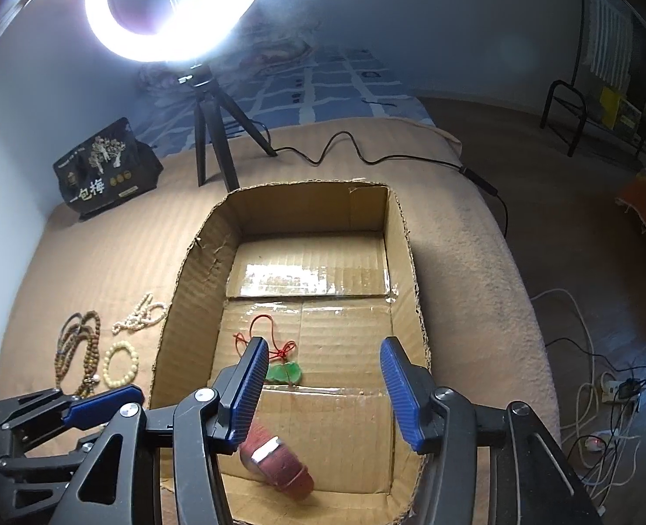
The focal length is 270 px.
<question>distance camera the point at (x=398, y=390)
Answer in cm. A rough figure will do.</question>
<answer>The camera is 9 cm from the point at (x=398, y=390).</answer>
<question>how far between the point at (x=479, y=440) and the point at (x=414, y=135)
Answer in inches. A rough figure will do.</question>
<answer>It's about 18 in.</answer>
